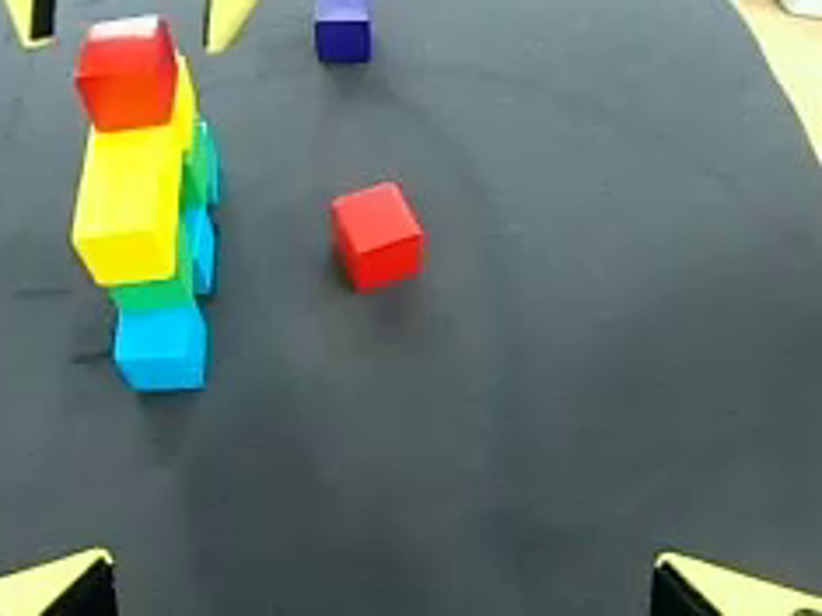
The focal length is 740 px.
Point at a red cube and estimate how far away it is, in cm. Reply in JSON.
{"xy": [372, 225], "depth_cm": 30.7}
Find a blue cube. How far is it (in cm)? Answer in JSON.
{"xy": [155, 341], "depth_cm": 27.9}
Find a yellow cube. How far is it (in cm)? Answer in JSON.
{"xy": [131, 166], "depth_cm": 24.8}
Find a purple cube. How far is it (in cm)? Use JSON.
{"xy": [341, 8], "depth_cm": 38.5}
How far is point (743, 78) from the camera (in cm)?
40.0
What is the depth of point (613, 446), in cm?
28.5
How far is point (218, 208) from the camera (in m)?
0.351
